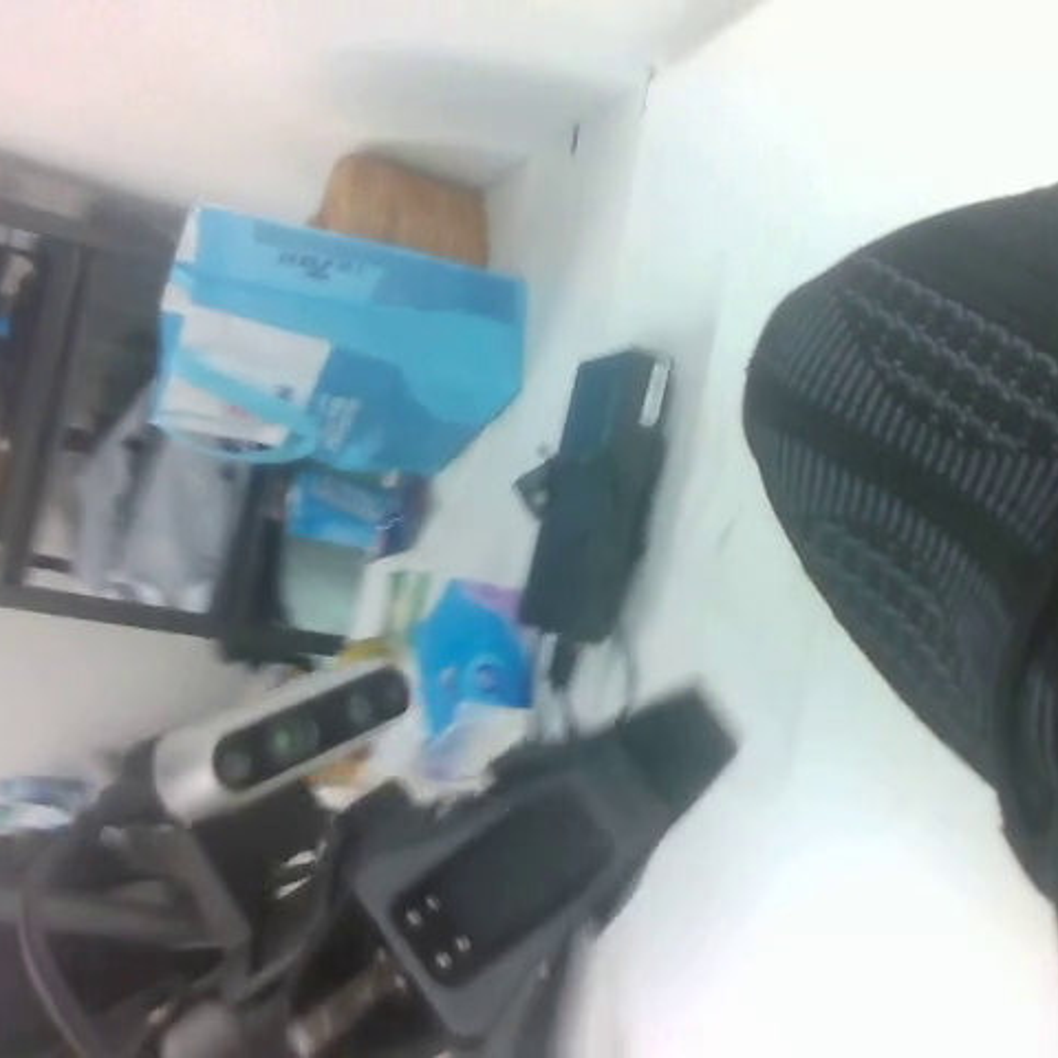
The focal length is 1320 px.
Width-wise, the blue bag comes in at 21 cm.
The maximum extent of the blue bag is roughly 32 cm.
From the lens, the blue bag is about 120 cm away.
